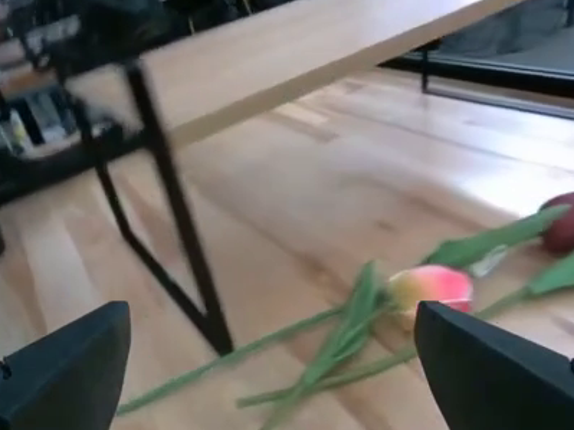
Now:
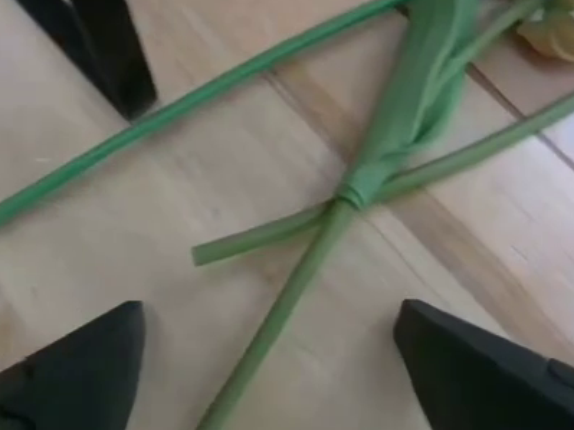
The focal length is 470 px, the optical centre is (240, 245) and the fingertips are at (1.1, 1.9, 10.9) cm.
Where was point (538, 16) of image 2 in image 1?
[393, 313]
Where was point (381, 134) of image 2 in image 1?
[324, 358]
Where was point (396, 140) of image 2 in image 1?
[326, 356]
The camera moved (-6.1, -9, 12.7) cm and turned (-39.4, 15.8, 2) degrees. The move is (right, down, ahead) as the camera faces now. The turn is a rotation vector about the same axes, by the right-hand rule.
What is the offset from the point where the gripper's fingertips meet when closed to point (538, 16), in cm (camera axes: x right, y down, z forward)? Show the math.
In image 1: (393, 313)
Lens distortion: small
With the camera's turn undone = (393, 313) rotated by (39.4, -15.8, -2) degrees = (262, -40)
Shift in x = 262 − 538 = -276 px
Pixels from centre = 262 − 240 = 22 px
Depth = (focal length × move right − pixels from centre × move ahead) / shift = (470 × (-6.1) − 22 × 12.7) / (-276) = (-2867 − 279.4) / (-276) = -3146.4 / (-276) = 11.4 cm
Right of the camera ≈ 7.4 cm
Down from the camera ≈ -5.6 cm
From the fingertips = (right, down, depth) − fingertips = (7.4, -5.6, 11.4) − (1.1, 1.9, 10.9) = (6.3, -7.5, 0.5) cm
Between the fingers? no
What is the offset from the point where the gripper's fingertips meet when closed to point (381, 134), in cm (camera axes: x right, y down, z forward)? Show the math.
In image 1: (324, 358)
Lens distortion: small
With the camera's turn undone = (324, 358) rotated by (39.4, -15.8, -2) degrees = (187, 14)
Shift in x = 187 − 381 = -194 px
Pixels from centre = 187 − 240 = -53 px
Depth = (focal length × move right − pixels from centre × move ahead) / shift = (470 × (-6.1) − (-53) × 12.7) / (-194) = (-2867 − (-673.1)) / (-194) = -2193.9 / (-194) = 11.3 cm
Right of the camera = (x − centre x) × depth / focal length = (381 − 240) × 11.3 / 470 = 3.4 cm
Down from the camera = (y − centre y) × depth / focal length = (134 − 245) × 11.3 / 470 = -2.7 cm
From the fingertips = (right, down, depth) − fingertips = (3.4, -2.7, 11.3) − (1.1, 1.9, 10.9) = (2.3, -4.6, 0.4) cm
Between the fingers? no
